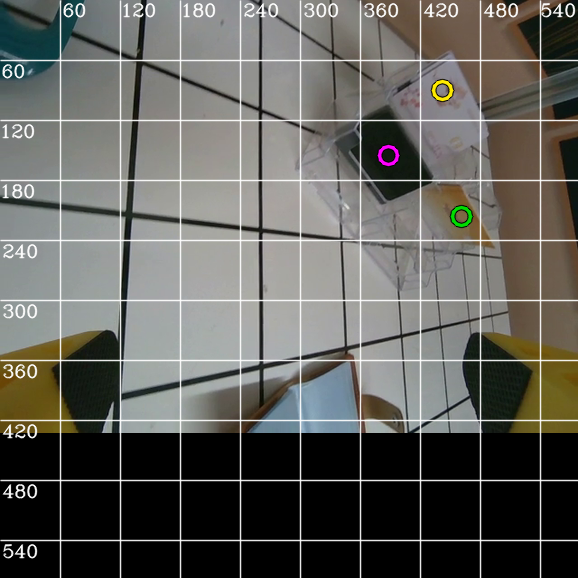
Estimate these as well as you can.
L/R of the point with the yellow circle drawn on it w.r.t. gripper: right
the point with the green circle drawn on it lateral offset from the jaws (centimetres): right 16.8
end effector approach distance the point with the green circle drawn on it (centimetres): 24.6
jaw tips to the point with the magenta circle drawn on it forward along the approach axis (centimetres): 22.8
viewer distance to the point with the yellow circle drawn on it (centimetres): 29.7
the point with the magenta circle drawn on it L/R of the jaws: right
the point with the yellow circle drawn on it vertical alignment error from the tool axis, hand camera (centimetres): up 3.6
